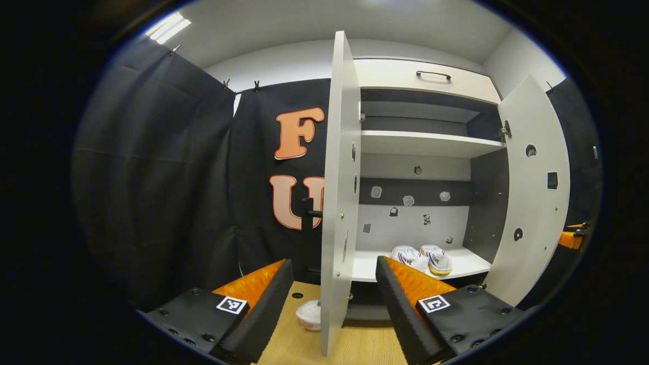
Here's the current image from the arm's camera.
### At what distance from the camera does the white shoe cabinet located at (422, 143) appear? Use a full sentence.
The white shoe cabinet located at (422, 143) lies at roughly 49.5 centimeters from the camera.

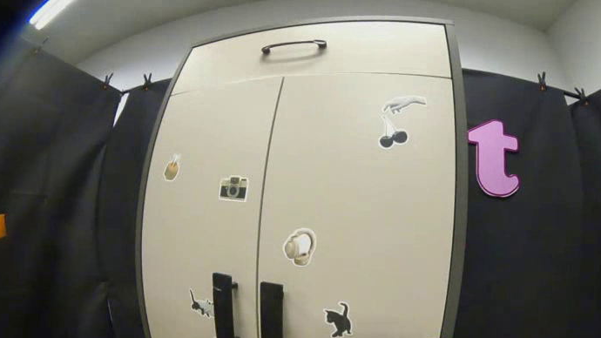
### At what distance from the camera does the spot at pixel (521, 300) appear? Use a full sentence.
The spot at pixel (521, 300) lies at roughly 53.1 centimeters from the camera.

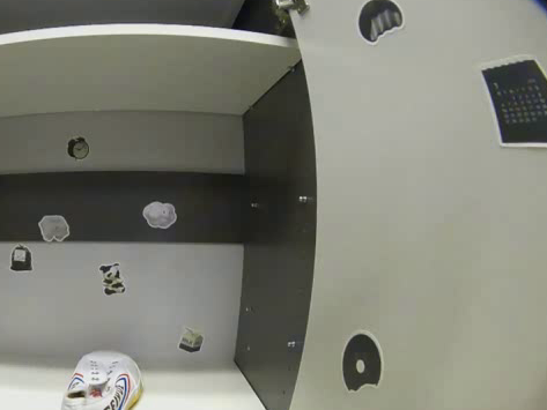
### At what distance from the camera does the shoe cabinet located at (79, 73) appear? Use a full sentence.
The shoe cabinet located at (79, 73) lies at roughly 36.9 centimeters from the camera.

